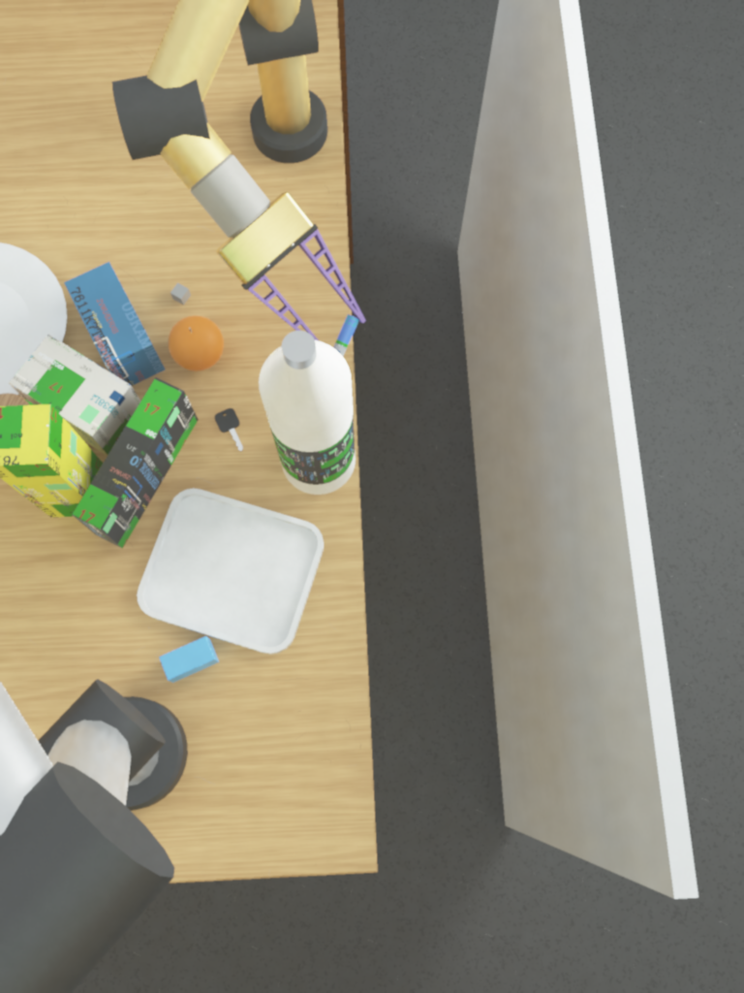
distance camera the tray located at [232, 570]
Answer in centimeters. 107.5cm or so.
Which is further into the scene, the box located at [114, 325] or the bottle located at [310, 412]? My answer is the box.
How far off is the point at [295, 881] from whoever took this picture, in centimeters? Roughly 173.4cm from the viewpoint.
Which sits further from the lens, the point at [228, 571] or the point at [128, 706]? the point at [228, 571]
Measure how far the box located at [114, 325] and the point at [228, 571] are from each other. Answer in centimeters. Close to 31.4cm.
Next: the point at [200, 396] or the point at [224, 177], which is closer to the camera? Looks like the point at [224, 177].
